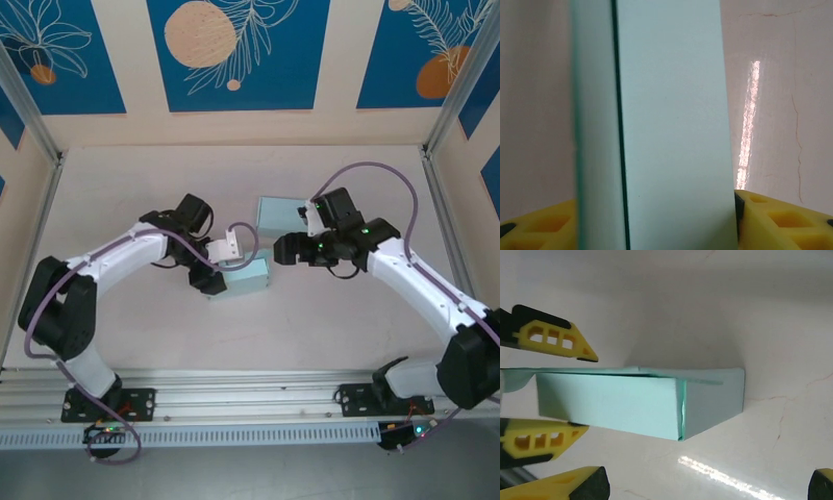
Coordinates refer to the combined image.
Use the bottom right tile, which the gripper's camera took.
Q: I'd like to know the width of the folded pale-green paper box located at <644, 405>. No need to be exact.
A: Approximately 43 millimetres
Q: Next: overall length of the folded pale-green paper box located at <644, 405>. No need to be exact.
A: Approximately 176 millimetres
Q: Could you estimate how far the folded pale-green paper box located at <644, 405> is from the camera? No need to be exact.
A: Approximately 171 millimetres
